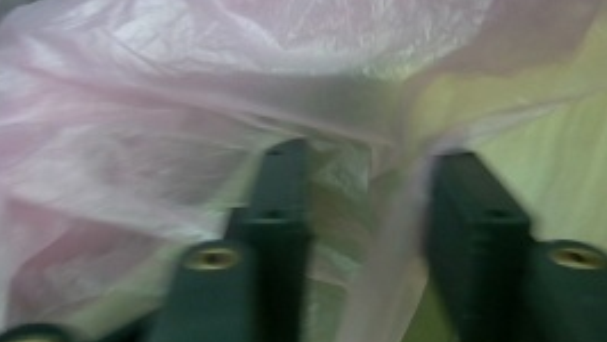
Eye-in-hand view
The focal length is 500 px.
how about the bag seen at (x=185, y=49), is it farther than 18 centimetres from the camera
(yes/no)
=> no
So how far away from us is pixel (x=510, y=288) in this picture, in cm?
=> 7.7 centimetres from the camera.
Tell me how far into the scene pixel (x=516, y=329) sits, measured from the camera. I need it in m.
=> 0.077 metres, roughly.
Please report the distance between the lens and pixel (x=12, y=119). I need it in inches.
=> Its depth is about 6.5 inches.
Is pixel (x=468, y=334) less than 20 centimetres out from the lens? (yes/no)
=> yes
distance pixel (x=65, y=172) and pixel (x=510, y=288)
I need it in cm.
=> About 13.5 centimetres.
